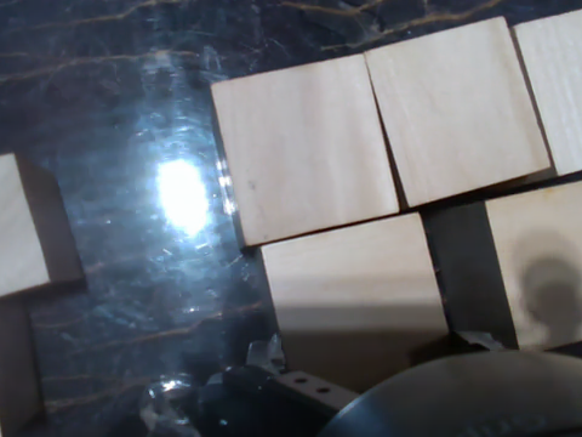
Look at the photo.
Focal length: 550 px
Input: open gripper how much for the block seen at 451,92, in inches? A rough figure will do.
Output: around 2 inches
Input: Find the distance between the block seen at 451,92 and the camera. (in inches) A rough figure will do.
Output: around 8 inches
